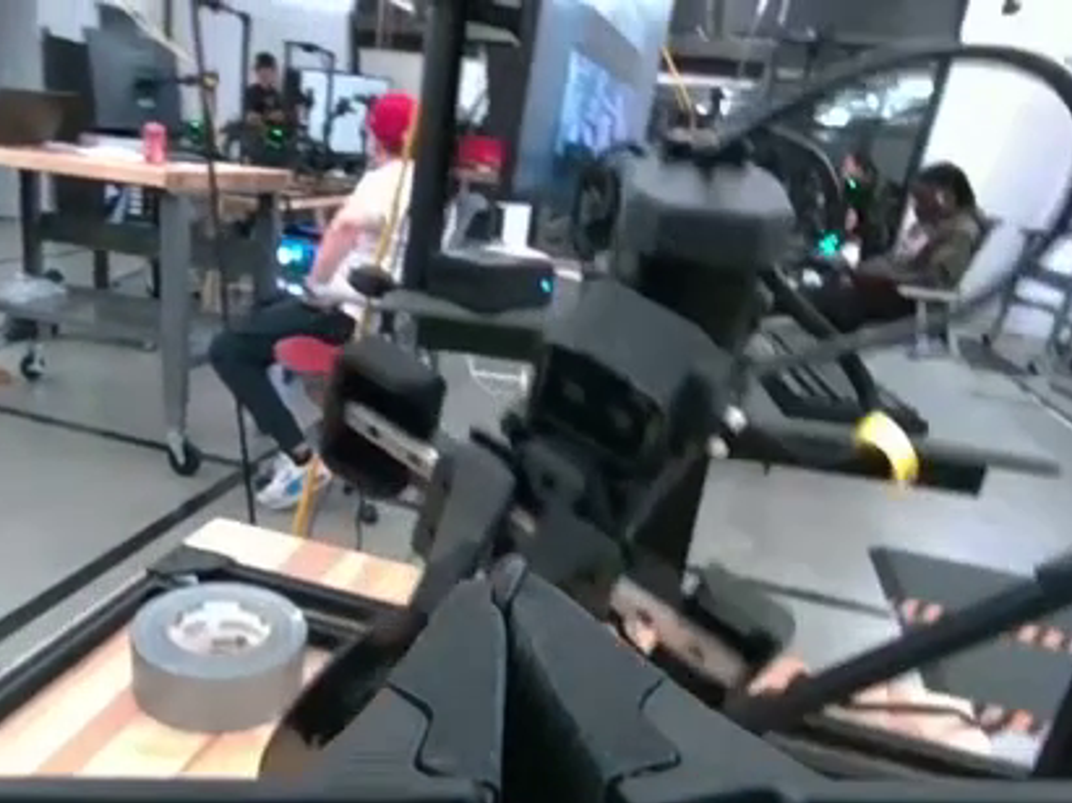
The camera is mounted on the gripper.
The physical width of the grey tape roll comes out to 124 mm.
